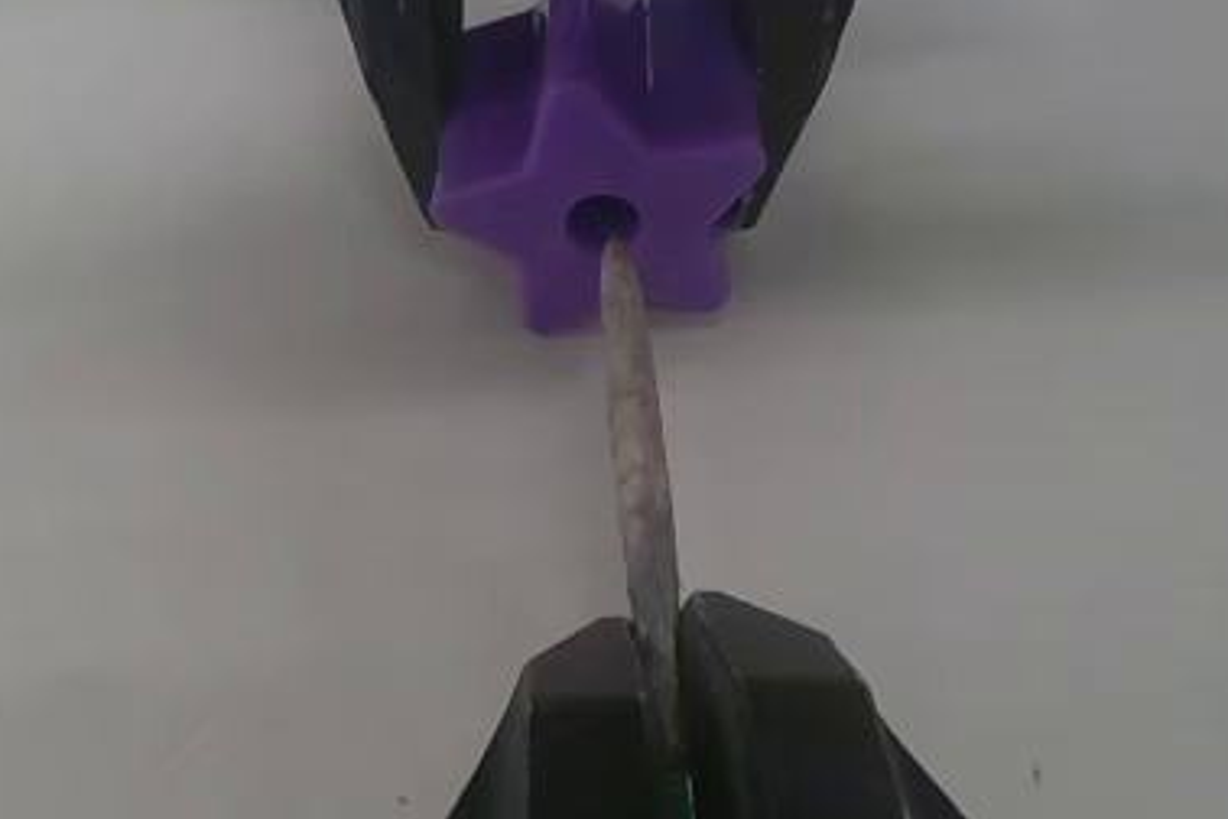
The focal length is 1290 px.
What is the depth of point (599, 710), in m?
0.077
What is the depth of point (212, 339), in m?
0.146
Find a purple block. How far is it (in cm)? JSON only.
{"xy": [602, 121], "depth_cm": 12.0}
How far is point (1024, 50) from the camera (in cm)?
16.2
